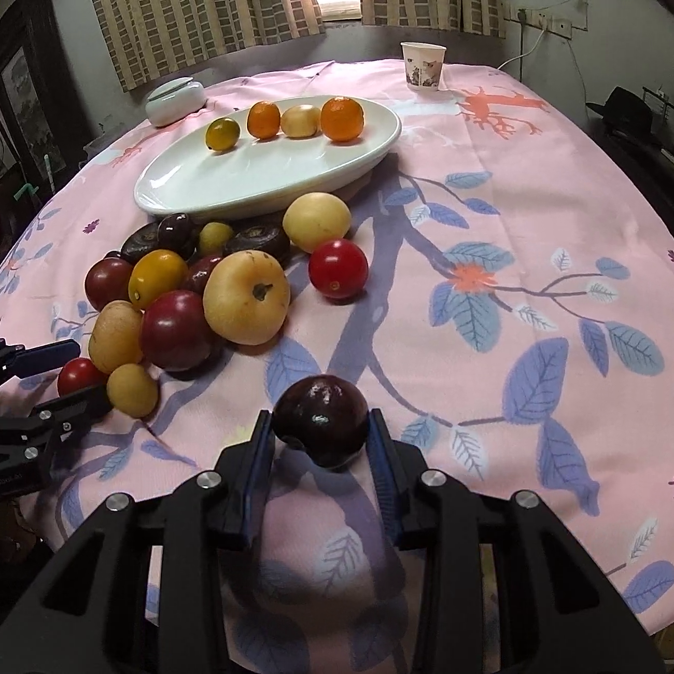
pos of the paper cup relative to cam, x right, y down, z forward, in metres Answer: (0.157, -0.408, 0.350)
